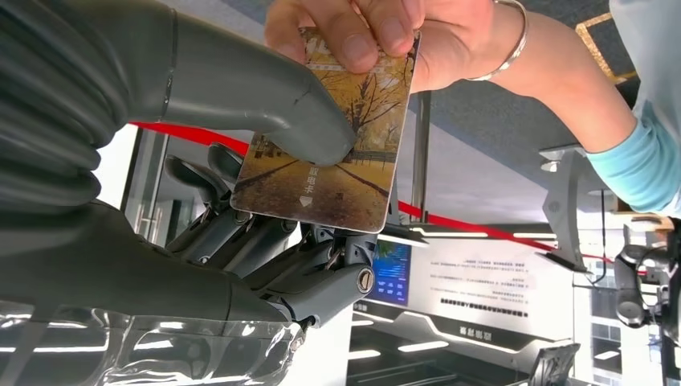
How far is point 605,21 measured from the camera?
4.750ft

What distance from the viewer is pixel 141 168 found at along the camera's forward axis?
3090 millimetres

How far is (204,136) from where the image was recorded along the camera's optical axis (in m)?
1.02

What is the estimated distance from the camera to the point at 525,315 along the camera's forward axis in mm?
5497

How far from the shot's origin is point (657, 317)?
4.705ft

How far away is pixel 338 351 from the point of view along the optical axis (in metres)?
3.58

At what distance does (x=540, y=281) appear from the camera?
543.8cm

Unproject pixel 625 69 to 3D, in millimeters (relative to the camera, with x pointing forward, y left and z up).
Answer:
(1751, -1467, 653)

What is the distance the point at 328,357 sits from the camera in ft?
11.38

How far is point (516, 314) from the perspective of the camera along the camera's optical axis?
5586 mm
